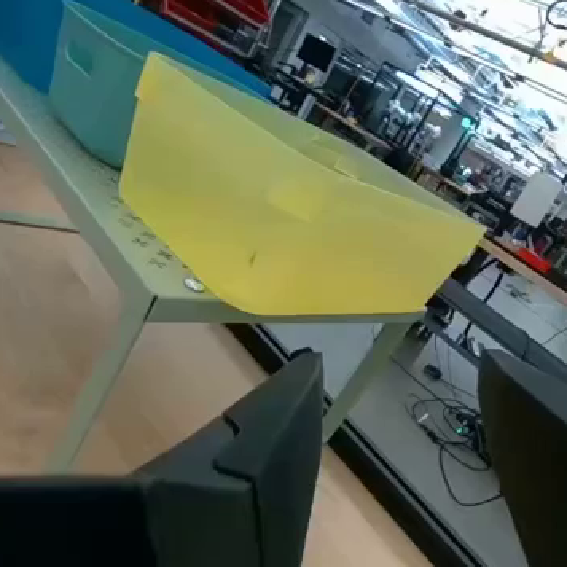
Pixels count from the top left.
Distance of the yellow bin near <300, 233> from the gripper fingertips?
[A] 6cm
[B] 9cm
Answer: [B]
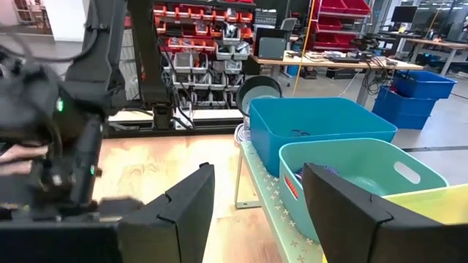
Distance of the yellow bin near <437, 205> from the gripper fingertips?
[A] 12cm
[B] 70cm
[C] 21cm
[D] 39cm
Answer: [C]
